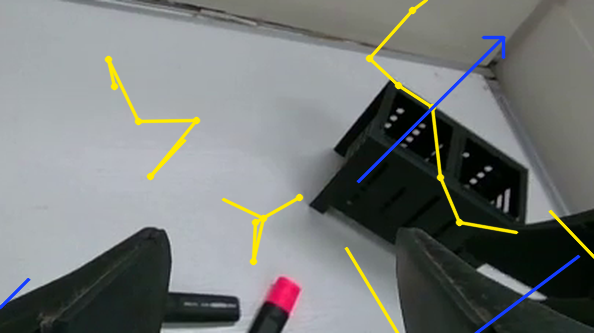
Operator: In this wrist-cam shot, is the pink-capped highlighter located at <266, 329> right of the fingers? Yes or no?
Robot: No
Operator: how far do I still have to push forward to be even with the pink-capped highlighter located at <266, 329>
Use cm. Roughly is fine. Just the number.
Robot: 13
